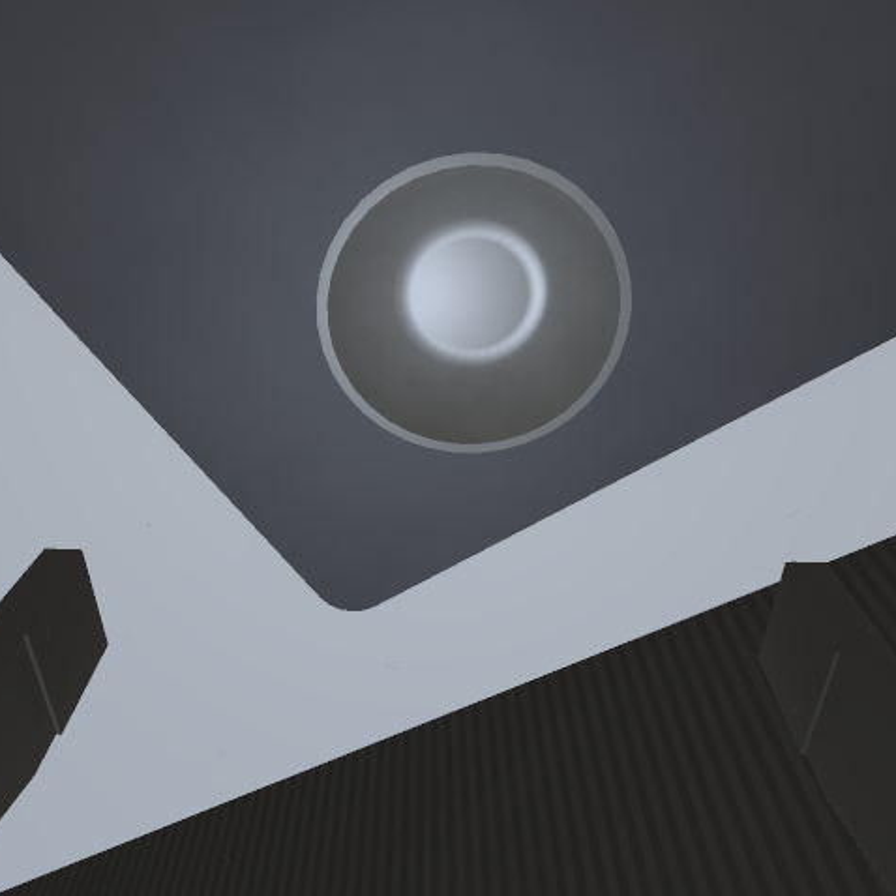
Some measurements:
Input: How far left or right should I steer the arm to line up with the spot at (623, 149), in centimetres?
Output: 4.9 cm to the right
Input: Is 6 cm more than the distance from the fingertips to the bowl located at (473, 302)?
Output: no
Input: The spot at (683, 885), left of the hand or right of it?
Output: right
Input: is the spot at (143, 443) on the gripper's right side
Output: no
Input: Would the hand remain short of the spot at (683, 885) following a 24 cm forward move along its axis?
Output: no
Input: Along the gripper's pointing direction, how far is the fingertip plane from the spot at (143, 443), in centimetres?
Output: 14.0 cm
